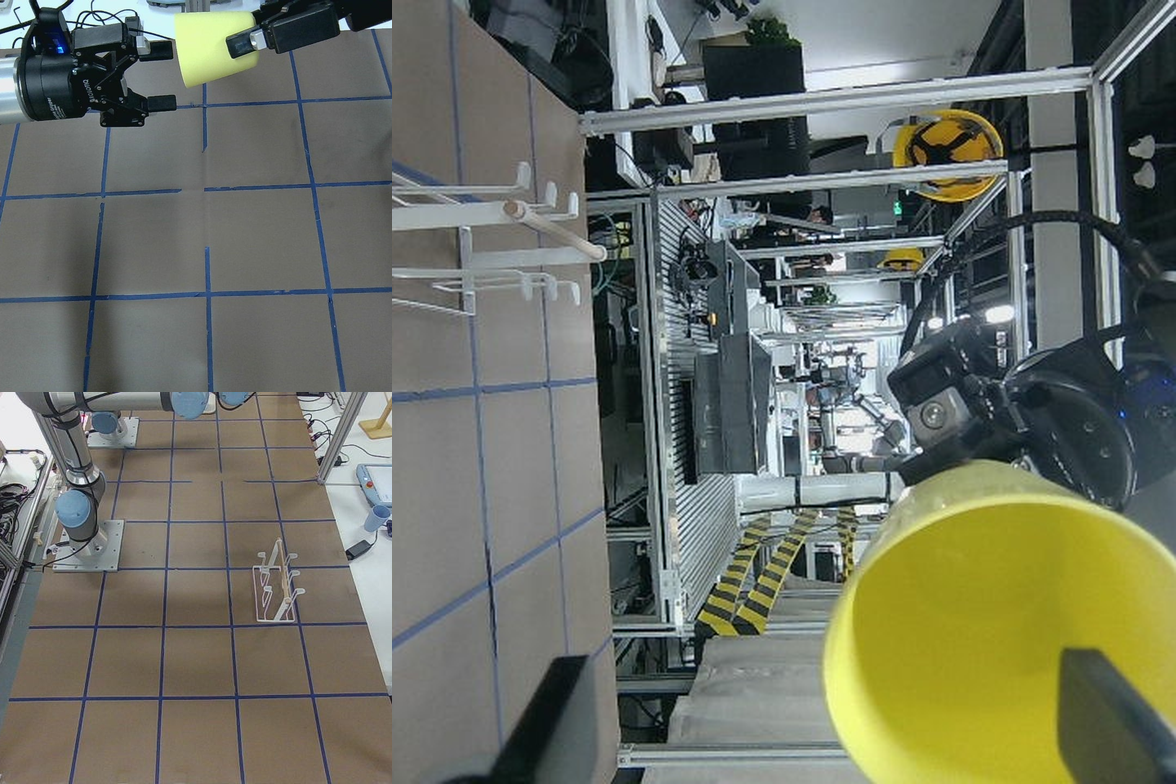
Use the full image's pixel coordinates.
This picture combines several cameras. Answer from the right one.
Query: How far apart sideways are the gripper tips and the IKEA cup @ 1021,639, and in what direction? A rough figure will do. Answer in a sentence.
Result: The horizontal offset in the image from the tool tip to the IKEA cup @ 1021,639 is 59 millimetres right.
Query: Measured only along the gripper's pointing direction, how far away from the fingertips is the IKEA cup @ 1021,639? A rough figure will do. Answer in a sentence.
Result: Projected onto the approach axis, the distance from the fingertips to the IKEA cup @ 1021,639 comes to 51 millimetres.
